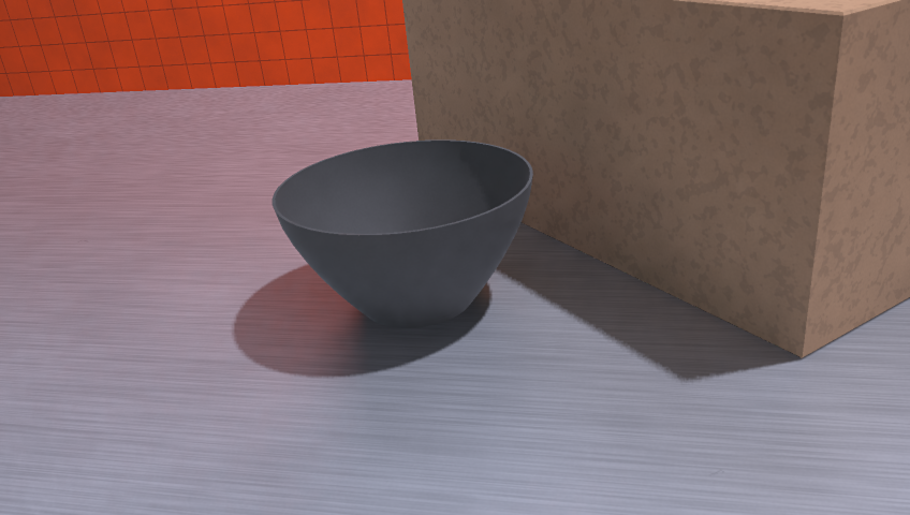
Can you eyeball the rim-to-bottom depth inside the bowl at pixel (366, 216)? 47 millimeters
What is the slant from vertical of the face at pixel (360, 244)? 11 deg
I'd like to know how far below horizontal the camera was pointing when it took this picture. 26 deg
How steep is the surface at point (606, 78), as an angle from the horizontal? 90 deg
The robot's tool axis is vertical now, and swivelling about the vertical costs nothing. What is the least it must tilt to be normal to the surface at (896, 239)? 90 deg
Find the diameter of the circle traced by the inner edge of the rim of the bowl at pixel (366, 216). 93 millimeters
